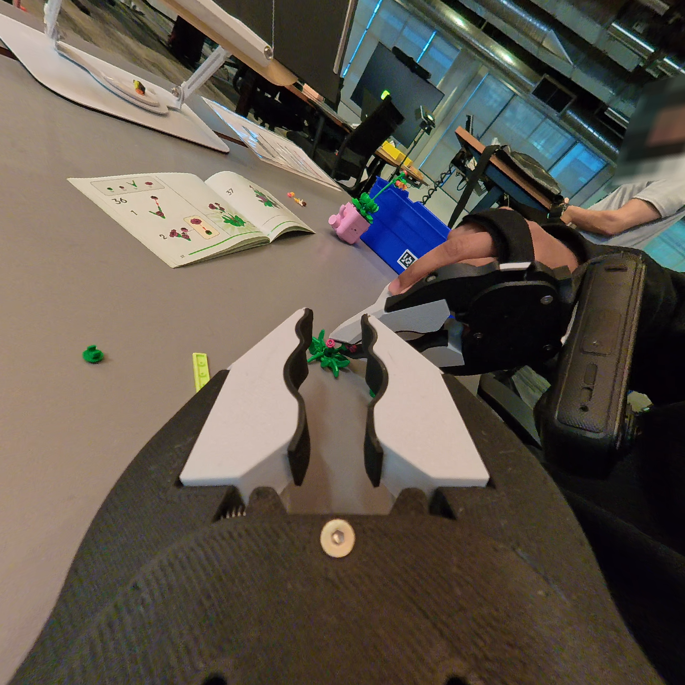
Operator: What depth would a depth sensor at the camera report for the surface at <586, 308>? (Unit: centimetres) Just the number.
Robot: 14
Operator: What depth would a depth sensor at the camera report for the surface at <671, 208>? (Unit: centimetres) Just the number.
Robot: 121
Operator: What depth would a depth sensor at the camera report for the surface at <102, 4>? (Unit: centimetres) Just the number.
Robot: 314
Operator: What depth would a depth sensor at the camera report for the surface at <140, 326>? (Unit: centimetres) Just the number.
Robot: 17
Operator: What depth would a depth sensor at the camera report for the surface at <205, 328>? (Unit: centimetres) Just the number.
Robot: 20
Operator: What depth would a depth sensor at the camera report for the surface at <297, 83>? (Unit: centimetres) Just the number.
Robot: 195
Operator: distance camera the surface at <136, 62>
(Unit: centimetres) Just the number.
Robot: 253
